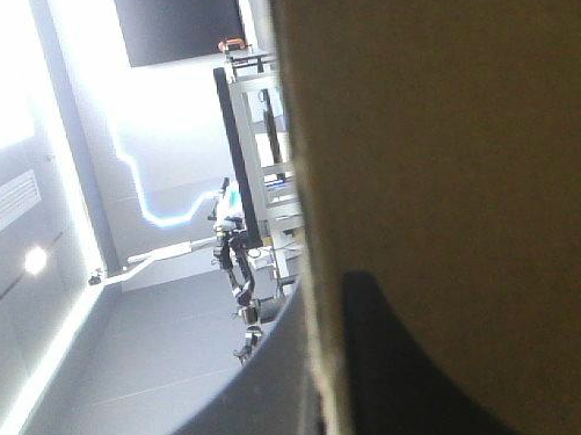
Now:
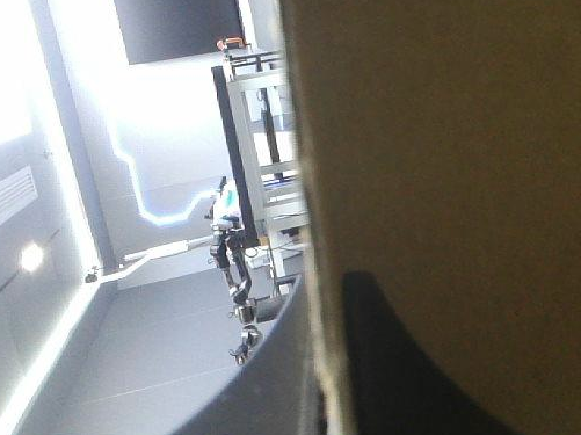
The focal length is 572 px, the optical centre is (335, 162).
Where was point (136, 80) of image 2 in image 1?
[138, 82]
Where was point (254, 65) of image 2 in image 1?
[255, 66]
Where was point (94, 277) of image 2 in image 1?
[98, 280]
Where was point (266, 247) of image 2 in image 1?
[269, 248]
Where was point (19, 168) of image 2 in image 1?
[21, 172]
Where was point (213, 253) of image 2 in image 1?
[217, 254]
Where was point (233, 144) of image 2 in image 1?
[235, 145]
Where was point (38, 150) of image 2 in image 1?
[41, 153]
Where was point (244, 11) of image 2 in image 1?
[244, 11]
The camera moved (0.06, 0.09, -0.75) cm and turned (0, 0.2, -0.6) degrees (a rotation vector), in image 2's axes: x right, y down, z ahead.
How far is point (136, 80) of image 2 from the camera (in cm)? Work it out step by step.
Match in image 1: (138, 82)
Lens distortion: small
Without the rotation = (138, 82) rotated by (0, -0.2, 0.6) degrees = (137, 80)
Parallax in x = 137 - 136 = 1 px, too small to triangulate
Depth by eye: about 435.9 cm
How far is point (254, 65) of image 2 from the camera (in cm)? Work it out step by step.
Match in image 1: (255, 66)
Lens distortion: small
Without the rotation = (255, 66) rotated by (0, -0.2, 0.6) degrees = (254, 65)
Parallax in x = 254 - 254 = 0 px, too small to triangulate
Depth by eye: about 357.0 cm
